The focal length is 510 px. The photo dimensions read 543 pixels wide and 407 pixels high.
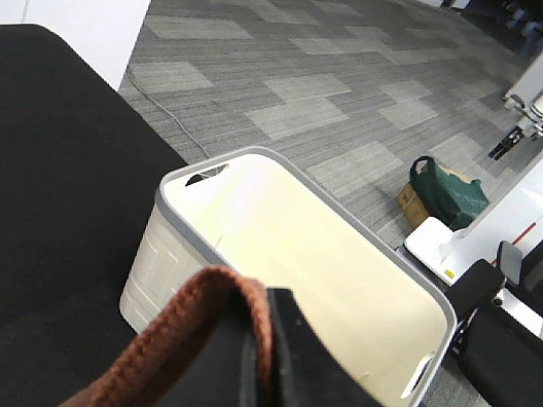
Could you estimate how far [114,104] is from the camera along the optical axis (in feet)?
3.35

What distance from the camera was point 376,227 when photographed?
259.5 cm

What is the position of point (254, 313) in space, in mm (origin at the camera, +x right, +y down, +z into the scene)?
(-3, 22, 100)

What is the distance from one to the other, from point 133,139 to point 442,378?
1591 millimetres

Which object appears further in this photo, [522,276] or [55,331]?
[522,276]

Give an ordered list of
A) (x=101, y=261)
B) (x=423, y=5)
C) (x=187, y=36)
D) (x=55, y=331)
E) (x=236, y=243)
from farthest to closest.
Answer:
(x=423, y=5), (x=187, y=36), (x=236, y=243), (x=101, y=261), (x=55, y=331)

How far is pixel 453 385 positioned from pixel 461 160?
2.21 metres

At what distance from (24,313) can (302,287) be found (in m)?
0.38

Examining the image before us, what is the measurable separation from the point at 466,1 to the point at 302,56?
479.7cm

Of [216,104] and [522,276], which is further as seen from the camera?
[216,104]

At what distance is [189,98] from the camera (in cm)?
272.0

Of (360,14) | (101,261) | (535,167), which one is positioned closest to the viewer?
(101,261)

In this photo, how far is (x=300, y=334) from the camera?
9.4 centimetres

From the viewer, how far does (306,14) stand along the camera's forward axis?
4918 millimetres

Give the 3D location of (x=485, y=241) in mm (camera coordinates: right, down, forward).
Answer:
(842, 147, 2037)

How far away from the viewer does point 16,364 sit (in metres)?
0.56

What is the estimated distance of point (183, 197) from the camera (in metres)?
0.65

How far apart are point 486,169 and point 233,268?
12.455 ft

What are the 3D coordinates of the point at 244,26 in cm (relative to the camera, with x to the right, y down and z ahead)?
(-21.1, -137.3, 390.2)

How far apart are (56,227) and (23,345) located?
19.4 cm

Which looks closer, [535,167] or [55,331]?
[55,331]

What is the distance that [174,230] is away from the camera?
0.56 m

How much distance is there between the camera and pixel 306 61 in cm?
394.7
